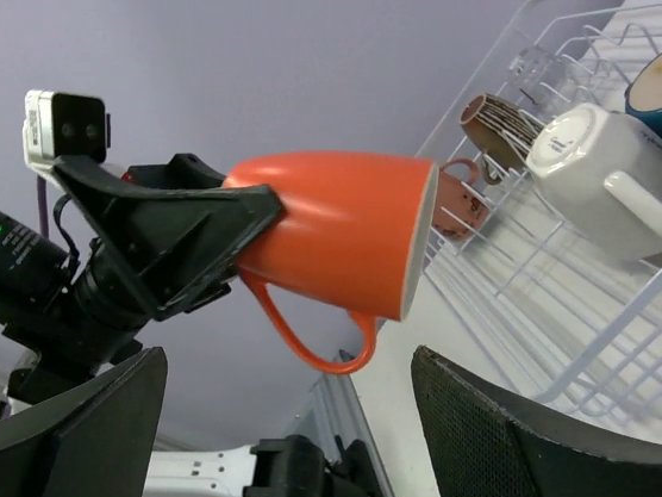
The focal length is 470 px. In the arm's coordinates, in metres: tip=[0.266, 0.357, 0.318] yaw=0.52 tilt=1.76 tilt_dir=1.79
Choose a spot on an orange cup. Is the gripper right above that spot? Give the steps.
Orange cup: pixel (345, 247)
Spot straight below the gripper: right of the image
Error right in the image: about 0.017 m (as if seen from straight overhead; perspective puts the point's pixel left of the landing spot)
Error up in the image: about 0.068 m
Image right, in the arm's axes = (cos(yaw), sin(yaw)) = (cos(0.52), sin(0.52)) = (0.868, 0.497)
Image up, in the arm's axes = (-sin(yaw), cos(yaw)) = (-0.497, 0.868)
Move = error right * image right + error up * image up = 0.017 * (0.868, 0.497) + 0.068 * (-0.497, 0.868) = (-0.019, 0.067) m
Goal = tip + move = (0.266, 0.357) + (-0.019, 0.067) = (0.247, 0.424) m
Length of the move = sqrt((-0.019)^2 + 0.067^2) = 0.070 m
Lined up (within 0.02 m)? 0.070 >= 0.02, so no
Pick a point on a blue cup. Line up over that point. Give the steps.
Blue cup: pixel (644, 92)
Spot straight below the gripper: right of the image
Error right in the image: about 0.188 m (as if seen from straight overhead; perspective puts the point's pixel left of the landing spot)
Error up in the image: about 0.264 m
Image right, in the arm's axes = (cos(yaw), sin(yaw)) = (cos(0.52), sin(0.52)) = (0.868, 0.497)
Image up, in the arm's axes = (-sin(yaw), cos(yaw)) = (-0.497, 0.868)
Move = error right * image right + error up * image up = 0.188 * (0.868, 0.497) + 0.264 * (-0.497, 0.868) = (0.032, 0.323) m
Goal = tip + move = (0.266, 0.357) + (0.032, 0.323) = (0.298, 0.680) m
Length of the move = sqrt(0.032^2 + 0.323^2) = 0.325 m
Already lined up (within 0.02 m)? 0.325 >= 0.02, so no
